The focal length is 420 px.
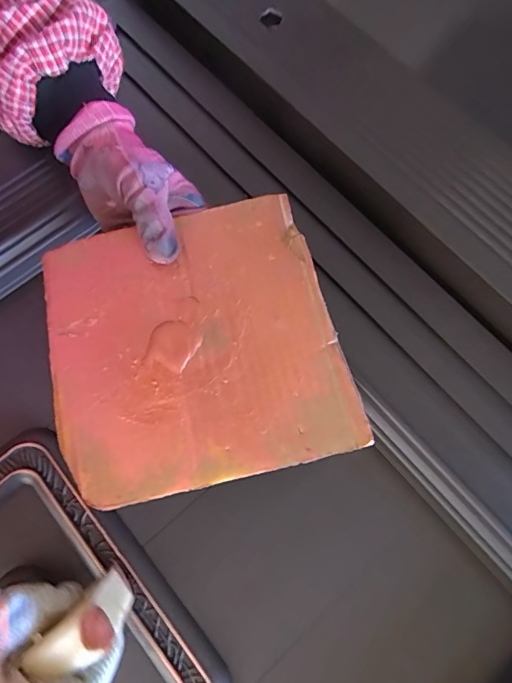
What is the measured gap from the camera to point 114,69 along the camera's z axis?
0.33 metres

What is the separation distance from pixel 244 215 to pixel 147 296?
8.6 cm

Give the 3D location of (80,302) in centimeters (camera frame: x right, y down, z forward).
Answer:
(-11.7, -2.6, 28.1)

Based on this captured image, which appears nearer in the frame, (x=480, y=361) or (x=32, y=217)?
(x=480, y=361)

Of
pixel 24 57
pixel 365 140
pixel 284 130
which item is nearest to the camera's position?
pixel 24 57

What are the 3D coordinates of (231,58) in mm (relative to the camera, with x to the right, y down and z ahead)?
(-21, -235, 351)

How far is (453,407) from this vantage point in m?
0.30

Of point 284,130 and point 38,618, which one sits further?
point 284,130

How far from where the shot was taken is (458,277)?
1.021ft

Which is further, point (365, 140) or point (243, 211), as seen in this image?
point (365, 140)

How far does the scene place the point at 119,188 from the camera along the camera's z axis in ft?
0.90

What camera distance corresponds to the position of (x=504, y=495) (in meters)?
0.28

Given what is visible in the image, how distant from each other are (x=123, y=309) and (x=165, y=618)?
20.0 cm

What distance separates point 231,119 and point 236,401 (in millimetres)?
256

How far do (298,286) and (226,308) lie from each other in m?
0.05

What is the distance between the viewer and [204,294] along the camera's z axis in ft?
0.91

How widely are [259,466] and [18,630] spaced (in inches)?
5.68

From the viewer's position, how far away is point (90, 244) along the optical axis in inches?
11.49

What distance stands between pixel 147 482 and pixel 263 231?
0.18m

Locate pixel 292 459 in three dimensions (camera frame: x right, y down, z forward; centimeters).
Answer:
(2.1, 6.8, 24.3)

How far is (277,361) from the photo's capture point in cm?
26.0

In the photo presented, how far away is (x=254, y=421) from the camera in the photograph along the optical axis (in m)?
0.25

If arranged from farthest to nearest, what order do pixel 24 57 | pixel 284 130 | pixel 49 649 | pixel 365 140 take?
pixel 365 140, pixel 284 130, pixel 24 57, pixel 49 649
